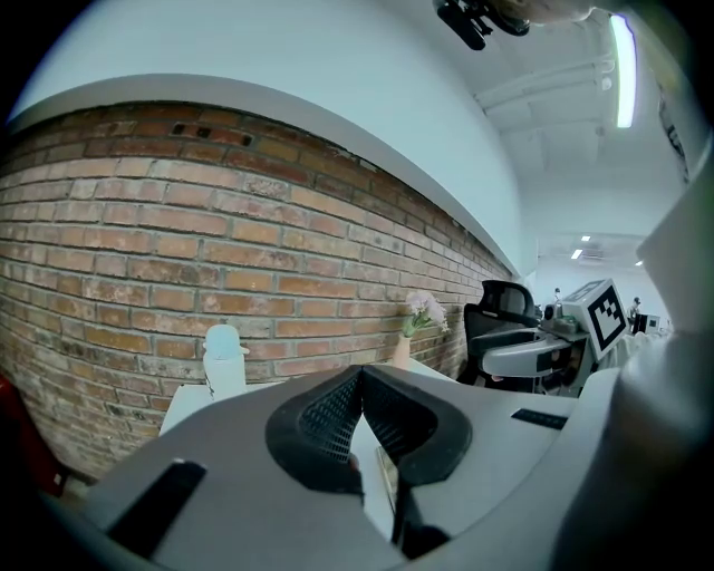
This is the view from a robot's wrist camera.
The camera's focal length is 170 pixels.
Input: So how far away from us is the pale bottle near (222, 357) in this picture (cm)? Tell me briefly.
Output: Roughly 24.7 centimeters.
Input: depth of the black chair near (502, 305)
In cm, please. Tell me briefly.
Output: Close to 63.9 centimeters.
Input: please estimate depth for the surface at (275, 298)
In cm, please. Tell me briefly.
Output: Depth: 38.8 centimeters.
